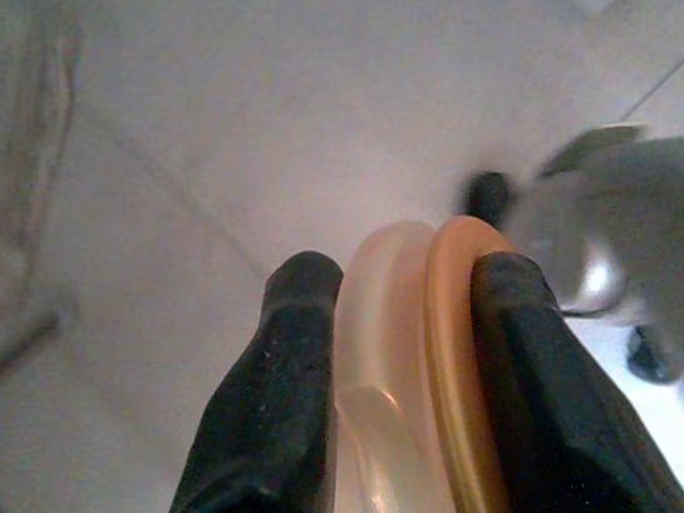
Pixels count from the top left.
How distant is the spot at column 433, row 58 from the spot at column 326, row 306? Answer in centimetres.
57 centimeters.
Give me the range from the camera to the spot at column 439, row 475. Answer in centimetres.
6 centimeters.
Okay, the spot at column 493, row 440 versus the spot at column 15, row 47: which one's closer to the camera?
The spot at column 493, row 440.
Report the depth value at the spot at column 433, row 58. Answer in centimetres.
58 centimeters.
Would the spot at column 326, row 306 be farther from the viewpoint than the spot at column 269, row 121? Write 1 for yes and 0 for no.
0
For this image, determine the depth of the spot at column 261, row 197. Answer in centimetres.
65 centimeters.
